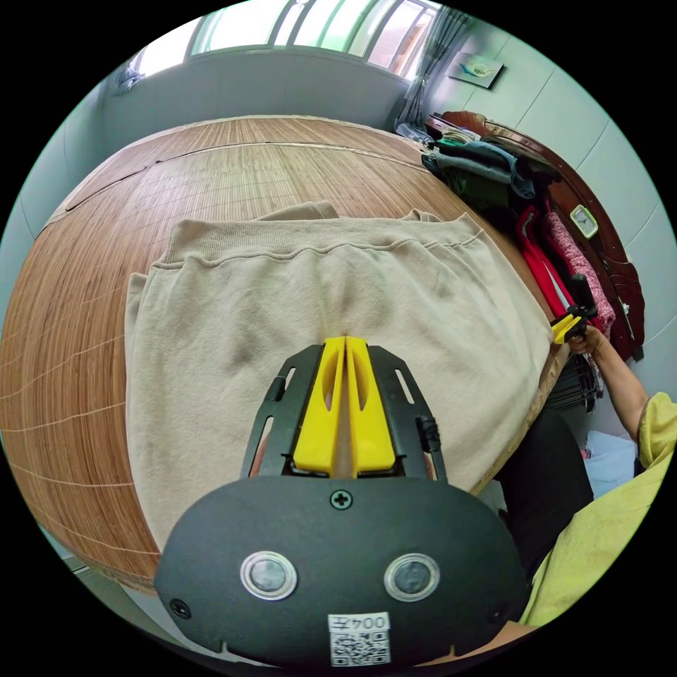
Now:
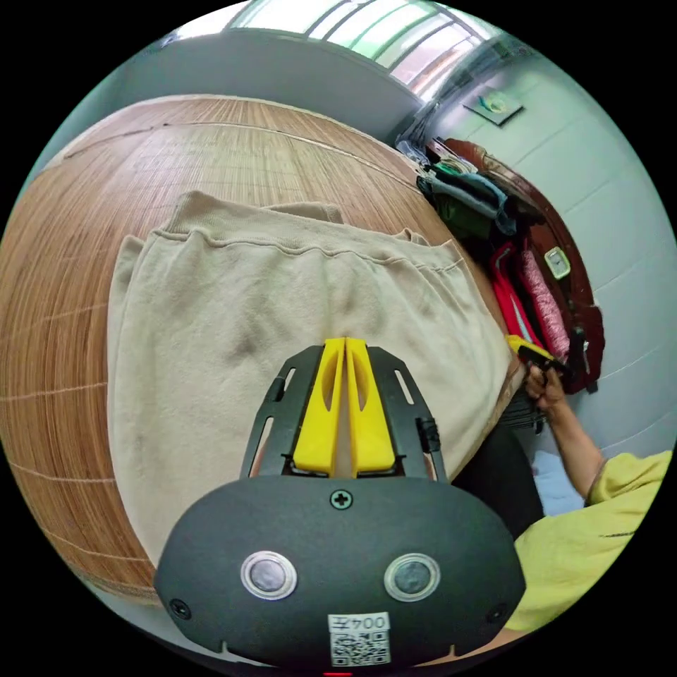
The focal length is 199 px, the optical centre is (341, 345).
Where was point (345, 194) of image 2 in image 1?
[342, 188]
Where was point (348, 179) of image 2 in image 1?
[345, 172]
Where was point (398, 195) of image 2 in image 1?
[402, 178]
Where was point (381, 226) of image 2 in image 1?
[385, 211]
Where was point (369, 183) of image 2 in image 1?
[369, 172]
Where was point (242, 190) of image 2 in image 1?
[235, 208]
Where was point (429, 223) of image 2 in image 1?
[441, 199]
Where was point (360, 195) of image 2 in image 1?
[360, 185]
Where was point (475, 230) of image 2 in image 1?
[493, 198]
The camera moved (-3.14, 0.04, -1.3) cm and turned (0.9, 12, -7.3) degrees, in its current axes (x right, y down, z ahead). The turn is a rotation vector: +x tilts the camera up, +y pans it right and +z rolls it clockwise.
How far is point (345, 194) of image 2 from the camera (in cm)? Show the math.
Same point in image 1: (342, 188)
Lens distortion: too large to triangulate
Depth: about 31.4 cm
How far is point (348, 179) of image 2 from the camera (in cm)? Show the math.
Same point in image 1: (345, 172)
Lens distortion: too large to triangulate
Depth: about 35.6 cm
